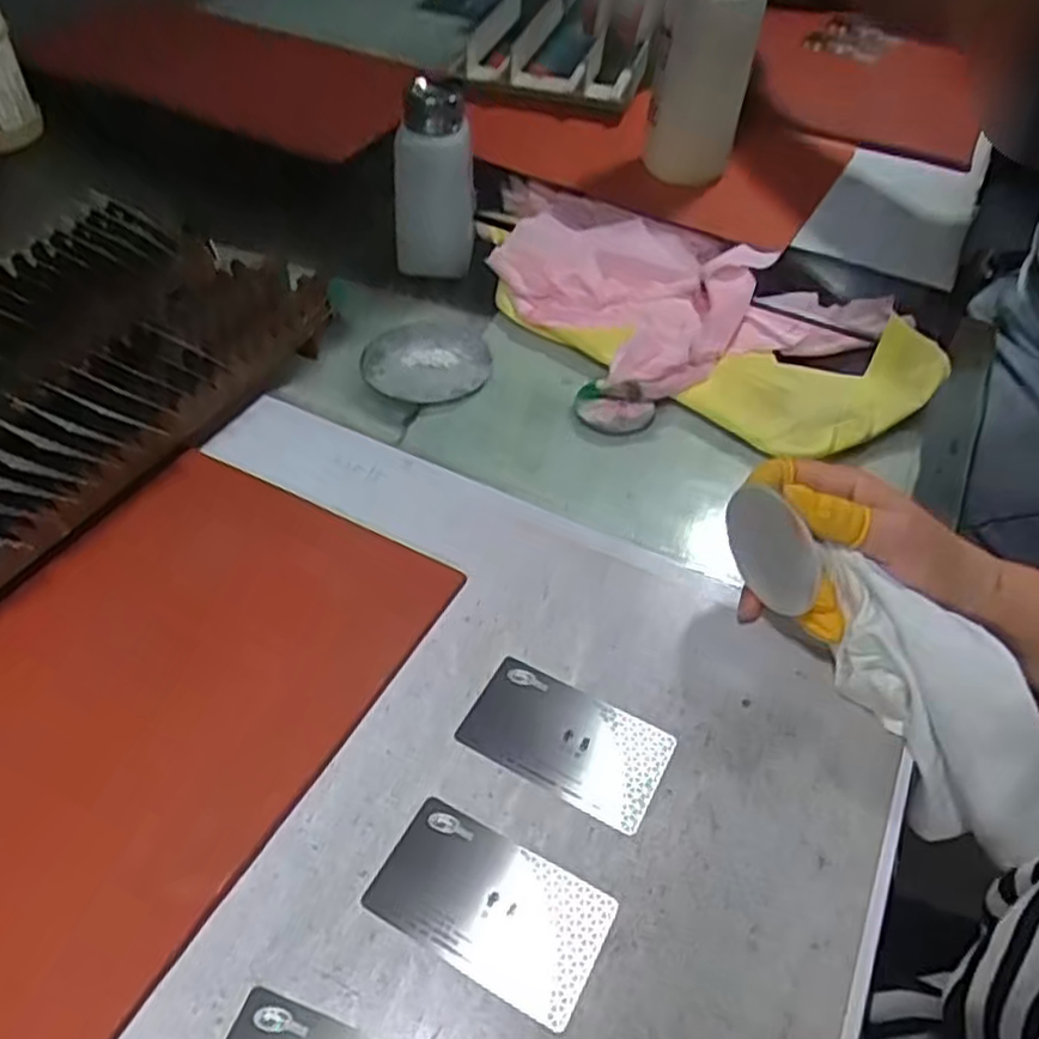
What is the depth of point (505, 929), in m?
0.313
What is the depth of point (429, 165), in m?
0.549
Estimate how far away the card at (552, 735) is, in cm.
36.2
